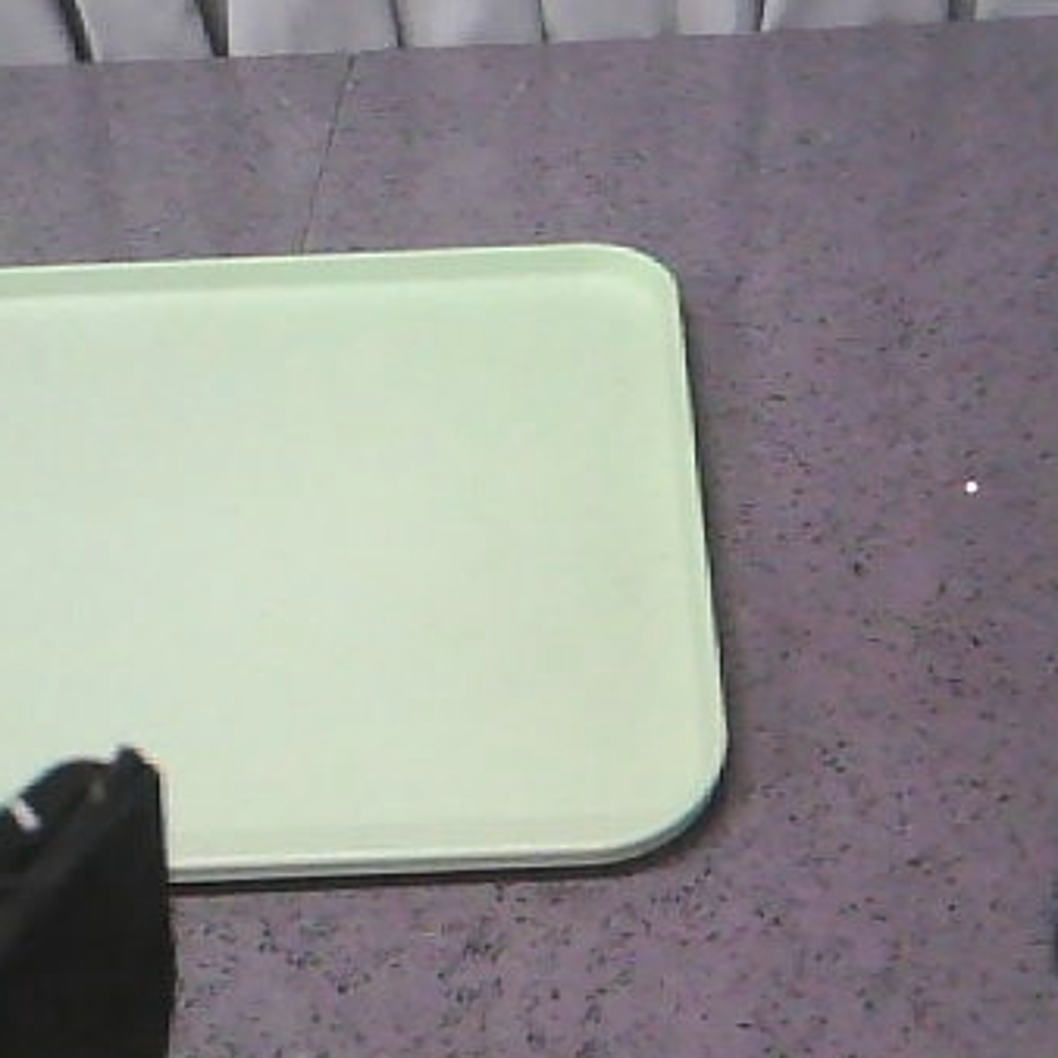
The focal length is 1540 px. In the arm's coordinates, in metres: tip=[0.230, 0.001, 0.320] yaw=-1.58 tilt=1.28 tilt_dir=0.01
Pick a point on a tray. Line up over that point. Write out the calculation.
Tray: pixel (330, 533)
Going straight down, the gripper lands: below the picture
Error right in the picture ≈ -0.095 m
Error up in the picture ≈ 0.275 m
Picture right, in the arm's axes = (cos(yaw), sin(yaw)) = (cos(-1.58), sin(-1.58)) = (-0.009, -1.000)
Picture up, in the arm's axes = (-sin(yaw), cos(yaw)) = (1.000, -0.009)
Move = error right · picture right + error up · picture up = -0.095 · (-0.009, -1.000) + 0.275 · (1.000, -0.009) = (0.276, 0.093) m
New position = tip + move = (0.230, 0.001) + (0.276, 0.093) = (0.506, 0.094) m
Length of the move = √(0.276² + 0.093²) = 0.291 m
Already lined up (within 0.02 m)? 0.291 ≥ 0.02, so no
